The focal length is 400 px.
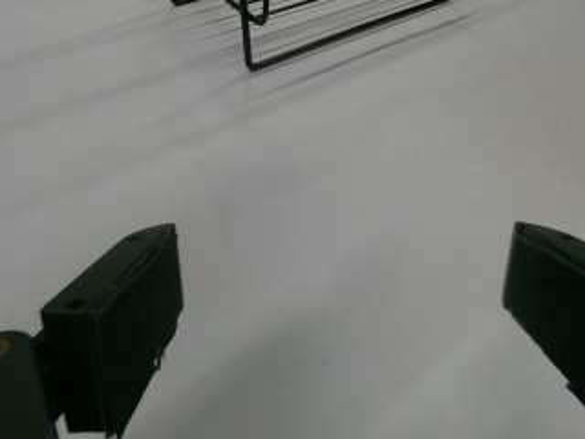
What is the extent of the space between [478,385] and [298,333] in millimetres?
66

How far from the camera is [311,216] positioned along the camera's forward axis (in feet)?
0.60

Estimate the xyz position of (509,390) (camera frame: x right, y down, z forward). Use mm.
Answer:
(76, 60, 137)

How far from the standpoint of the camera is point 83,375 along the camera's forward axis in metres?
0.06

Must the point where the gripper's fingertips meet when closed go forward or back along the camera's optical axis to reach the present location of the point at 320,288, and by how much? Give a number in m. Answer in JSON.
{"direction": "forward", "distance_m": 0.047}

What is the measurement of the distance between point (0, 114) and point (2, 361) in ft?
0.71

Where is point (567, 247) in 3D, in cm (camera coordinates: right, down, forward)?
(5.4, 0.6, 7.7)

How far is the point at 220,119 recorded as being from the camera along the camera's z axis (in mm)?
223

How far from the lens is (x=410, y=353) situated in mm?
144

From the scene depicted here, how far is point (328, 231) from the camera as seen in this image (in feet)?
0.58

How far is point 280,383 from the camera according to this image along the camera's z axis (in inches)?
5.40

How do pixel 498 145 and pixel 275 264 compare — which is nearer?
pixel 275 264

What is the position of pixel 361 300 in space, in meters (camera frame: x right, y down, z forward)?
(0.027, 0.032, 0.157)

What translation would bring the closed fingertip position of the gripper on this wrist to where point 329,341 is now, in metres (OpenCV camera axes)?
(0.002, 0.038, 0.033)

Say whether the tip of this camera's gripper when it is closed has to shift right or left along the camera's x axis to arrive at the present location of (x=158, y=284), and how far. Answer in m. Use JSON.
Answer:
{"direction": "left", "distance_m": 0.040}

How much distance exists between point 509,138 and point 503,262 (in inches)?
3.46

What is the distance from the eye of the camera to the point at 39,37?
271 millimetres

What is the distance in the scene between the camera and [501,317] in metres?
0.15

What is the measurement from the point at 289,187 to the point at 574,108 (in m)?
0.19

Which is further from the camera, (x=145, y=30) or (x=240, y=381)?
(x=145, y=30)

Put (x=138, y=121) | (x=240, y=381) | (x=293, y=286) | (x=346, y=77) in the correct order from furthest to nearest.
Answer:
1. (x=346, y=77)
2. (x=138, y=121)
3. (x=293, y=286)
4. (x=240, y=381)

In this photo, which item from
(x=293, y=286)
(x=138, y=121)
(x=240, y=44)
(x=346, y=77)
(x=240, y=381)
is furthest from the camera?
(x=240, y=44)

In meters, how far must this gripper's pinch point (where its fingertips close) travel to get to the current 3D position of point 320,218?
0.07

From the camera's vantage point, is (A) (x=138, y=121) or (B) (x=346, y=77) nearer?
(A) (x=138, y=121)

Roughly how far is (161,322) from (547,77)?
11.33 inches

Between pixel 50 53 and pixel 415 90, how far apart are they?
9.31 inches

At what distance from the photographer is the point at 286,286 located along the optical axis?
160 mm
